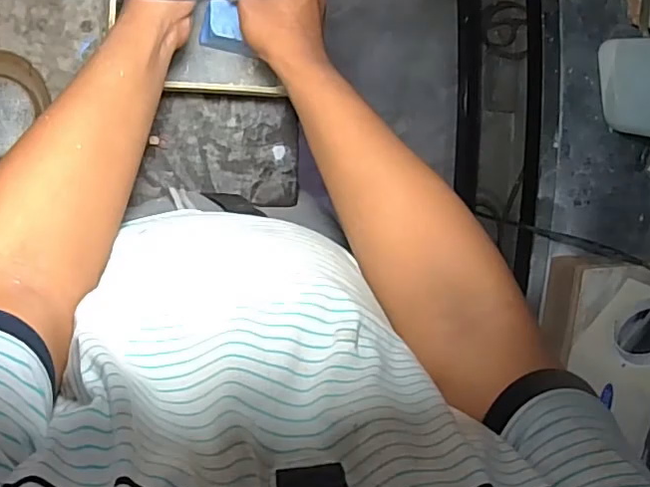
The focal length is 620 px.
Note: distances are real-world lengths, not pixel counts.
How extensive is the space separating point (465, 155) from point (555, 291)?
2.141 feet

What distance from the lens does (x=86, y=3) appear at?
56.2 centimetres

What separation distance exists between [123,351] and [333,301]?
0.410 ft

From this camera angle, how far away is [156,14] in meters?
0.456

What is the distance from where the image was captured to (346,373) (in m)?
0.322

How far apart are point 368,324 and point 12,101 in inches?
16.23

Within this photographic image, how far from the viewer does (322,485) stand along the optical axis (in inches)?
9.82

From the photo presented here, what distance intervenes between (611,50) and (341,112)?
574 mm

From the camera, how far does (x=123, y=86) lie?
41.6 cm

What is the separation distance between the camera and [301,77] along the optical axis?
48.0cm

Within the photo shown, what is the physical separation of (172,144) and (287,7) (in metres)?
0.221

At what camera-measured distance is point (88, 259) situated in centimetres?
37.4

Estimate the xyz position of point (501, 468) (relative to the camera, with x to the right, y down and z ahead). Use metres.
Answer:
(0.088, 0.102, 0.268)

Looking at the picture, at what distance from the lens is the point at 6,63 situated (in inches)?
19.23

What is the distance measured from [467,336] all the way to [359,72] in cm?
115.9

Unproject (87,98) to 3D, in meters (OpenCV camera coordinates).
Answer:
(-0.158, -0.102, 0.391)

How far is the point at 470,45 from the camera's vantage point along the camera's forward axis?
4.625 ft

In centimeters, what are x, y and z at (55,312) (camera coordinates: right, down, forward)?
(-14.9, 3.8, 31.6)
